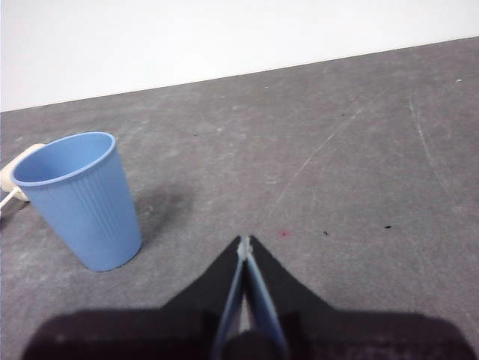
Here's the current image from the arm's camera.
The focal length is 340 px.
[request] How wide should I open the fingers to get around the cup @ <72, 179>? Roughly is fine. Reply in plain English.
[reply] In reality, the cup @ <72, 179> is 0.07 metres wide.
[request] What would the cup @ <72, 179> measure tip to tip? Roughly is fine. Reply in plain English.
[reply] The longest measurement of the cup @ <72, 179> is around 0.12 metres.
[request] Give the depth of the cup @ <72, 179> relative to the camera. Roughly is fine. Reply in plain English.
[reply] The cup @ <72, 179> appears at a camera distance of 0.24 metres.
